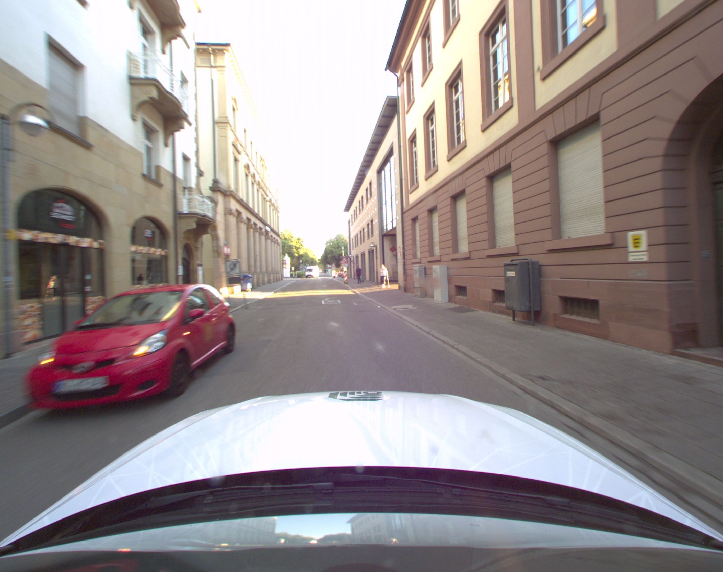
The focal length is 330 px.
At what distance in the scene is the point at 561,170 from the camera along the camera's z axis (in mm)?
7138

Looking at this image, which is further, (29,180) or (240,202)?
(240,202)

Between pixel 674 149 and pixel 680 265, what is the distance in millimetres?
1703

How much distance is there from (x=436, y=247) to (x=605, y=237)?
9096 millimetres

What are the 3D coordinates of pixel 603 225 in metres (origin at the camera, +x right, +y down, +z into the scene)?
(4.31, -1.08, 5.96)

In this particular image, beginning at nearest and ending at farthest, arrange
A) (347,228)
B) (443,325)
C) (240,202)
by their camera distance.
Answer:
(443,325)
(240,202)
(347,228)

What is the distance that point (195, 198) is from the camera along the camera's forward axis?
579 inches

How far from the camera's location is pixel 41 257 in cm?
737

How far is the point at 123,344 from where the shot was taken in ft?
12.7

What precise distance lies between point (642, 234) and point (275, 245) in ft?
149

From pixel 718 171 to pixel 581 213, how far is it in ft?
6.80

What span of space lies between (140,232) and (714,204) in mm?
17491

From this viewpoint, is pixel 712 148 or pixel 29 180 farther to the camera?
pixel 29 180

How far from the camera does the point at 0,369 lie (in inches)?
215

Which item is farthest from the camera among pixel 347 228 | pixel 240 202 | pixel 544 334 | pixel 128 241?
pixel 347 228

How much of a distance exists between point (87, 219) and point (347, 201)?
4058 cm

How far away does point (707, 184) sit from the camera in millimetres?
4913

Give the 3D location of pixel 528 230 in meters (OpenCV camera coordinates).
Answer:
(4.01, -1.34, 8.01)

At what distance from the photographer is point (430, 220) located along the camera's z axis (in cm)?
1525

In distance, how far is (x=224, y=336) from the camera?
631 centimetres

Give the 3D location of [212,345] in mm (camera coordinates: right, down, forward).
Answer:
(-2583, 1010, 5655)

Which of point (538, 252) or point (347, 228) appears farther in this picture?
point (347, 228)

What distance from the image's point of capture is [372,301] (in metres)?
16.2
